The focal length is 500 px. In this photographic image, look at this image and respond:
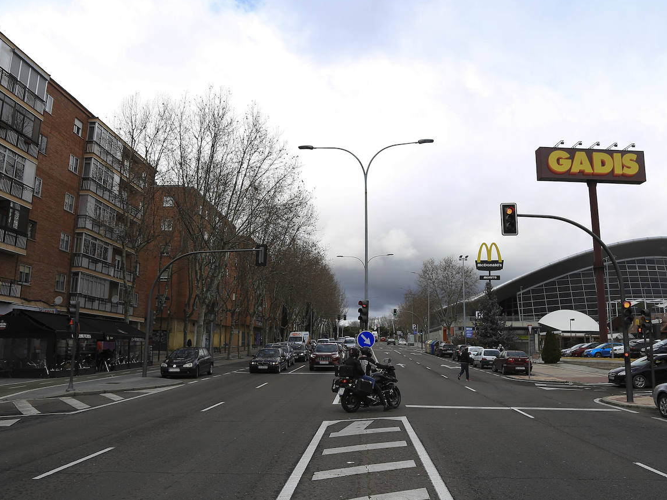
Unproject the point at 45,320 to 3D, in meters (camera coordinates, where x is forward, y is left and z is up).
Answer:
(26.43, 15.00, -3.68)

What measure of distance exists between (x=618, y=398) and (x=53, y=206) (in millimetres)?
34747

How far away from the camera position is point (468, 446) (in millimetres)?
9127

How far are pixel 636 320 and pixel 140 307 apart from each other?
189 ft

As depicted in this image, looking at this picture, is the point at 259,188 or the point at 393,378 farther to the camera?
the point at 259,188

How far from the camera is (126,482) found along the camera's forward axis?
6.74m

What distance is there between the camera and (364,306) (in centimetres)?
2227

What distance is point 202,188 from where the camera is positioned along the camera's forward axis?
34585 mm

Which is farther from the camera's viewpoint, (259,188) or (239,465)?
(259,188)

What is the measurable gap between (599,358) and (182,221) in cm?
3451

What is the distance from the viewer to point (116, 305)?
43.0 metres

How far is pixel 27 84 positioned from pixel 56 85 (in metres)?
3.51

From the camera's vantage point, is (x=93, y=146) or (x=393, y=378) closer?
(x=393, y=378)

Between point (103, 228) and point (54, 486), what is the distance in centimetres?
3634

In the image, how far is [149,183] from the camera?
32.4 meters

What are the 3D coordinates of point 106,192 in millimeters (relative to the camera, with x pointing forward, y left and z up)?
(40339, 18088, 4634)

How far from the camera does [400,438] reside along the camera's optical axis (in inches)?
385

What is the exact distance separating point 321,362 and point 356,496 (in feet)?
80.9

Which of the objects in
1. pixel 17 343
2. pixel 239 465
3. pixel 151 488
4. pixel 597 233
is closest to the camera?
pixel 151 488

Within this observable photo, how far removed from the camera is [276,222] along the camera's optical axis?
40.9 m

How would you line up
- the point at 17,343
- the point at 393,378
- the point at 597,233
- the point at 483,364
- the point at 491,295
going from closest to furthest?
the point at 393,378
the point at 17,343
the point at 483,364
the point at 597,233
the point at 491,295

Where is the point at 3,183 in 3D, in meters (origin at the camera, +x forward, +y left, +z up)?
(28.95, 18.85, 3.82)

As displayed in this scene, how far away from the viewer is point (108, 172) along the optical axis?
39.3 meters
